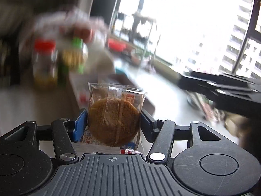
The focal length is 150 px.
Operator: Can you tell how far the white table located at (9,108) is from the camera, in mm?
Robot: 329 millimetres
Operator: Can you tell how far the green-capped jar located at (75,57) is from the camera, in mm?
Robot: 463 millimetres
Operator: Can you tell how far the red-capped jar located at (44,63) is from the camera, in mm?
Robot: 411 millimetres
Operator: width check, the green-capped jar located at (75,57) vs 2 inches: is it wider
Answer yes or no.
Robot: yes
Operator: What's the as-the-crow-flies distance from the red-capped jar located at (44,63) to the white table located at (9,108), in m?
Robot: 0.164 metres
